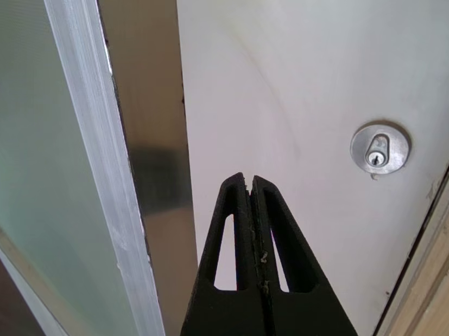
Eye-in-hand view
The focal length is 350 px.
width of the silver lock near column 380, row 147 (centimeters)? roughly 4.6 centimeters
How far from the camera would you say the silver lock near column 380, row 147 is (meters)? roughly 0.291 meters
